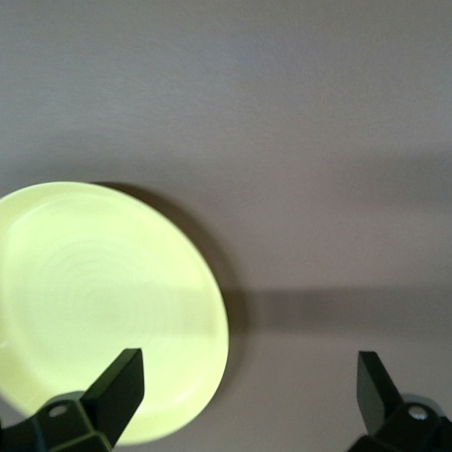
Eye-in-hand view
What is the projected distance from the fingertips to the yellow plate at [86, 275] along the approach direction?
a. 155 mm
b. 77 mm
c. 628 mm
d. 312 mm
b
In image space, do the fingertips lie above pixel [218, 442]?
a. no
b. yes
b
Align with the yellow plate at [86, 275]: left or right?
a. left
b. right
a
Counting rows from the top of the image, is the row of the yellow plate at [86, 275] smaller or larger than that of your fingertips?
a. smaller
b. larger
a
